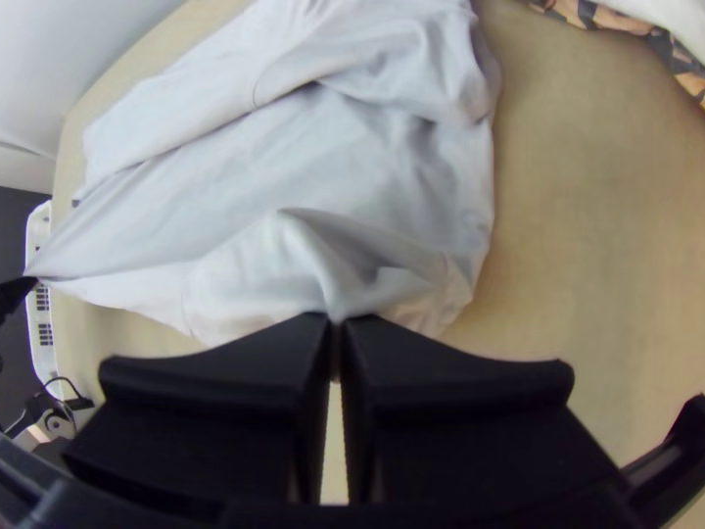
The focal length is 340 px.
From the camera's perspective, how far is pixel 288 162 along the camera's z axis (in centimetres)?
22.9

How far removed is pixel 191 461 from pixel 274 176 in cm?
22.4

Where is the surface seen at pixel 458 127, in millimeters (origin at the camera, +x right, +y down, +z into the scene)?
(64, -79, 180)

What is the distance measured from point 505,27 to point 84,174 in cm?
66.4

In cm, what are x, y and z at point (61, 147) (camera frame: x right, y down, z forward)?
(-72.9, -26.6, 56.4)

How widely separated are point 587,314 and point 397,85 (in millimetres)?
181

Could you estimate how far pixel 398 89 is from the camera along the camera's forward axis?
18.0cm

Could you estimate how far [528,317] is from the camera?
7.14 inches

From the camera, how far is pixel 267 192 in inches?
9.23

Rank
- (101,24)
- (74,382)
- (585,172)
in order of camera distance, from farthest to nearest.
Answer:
(74,382) > (101,24) > (585,172)

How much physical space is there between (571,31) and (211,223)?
0.315 m

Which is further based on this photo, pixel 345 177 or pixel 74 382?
pixel 74 382

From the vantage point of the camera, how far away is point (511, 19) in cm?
17.3

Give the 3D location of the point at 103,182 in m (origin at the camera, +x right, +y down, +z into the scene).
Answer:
(-0.336, -0.100, 0.353)

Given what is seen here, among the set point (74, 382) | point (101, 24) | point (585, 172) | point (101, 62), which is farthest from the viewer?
point (74, 382)

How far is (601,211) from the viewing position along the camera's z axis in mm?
159

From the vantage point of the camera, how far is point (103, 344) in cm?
40.9

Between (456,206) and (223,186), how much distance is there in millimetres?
182

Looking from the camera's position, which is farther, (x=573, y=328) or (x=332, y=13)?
(x=332, y=13)

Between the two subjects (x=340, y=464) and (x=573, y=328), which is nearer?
(x=573, y=328)

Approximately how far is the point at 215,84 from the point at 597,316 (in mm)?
360

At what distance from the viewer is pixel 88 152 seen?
1.362 feet

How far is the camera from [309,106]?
22.3cm
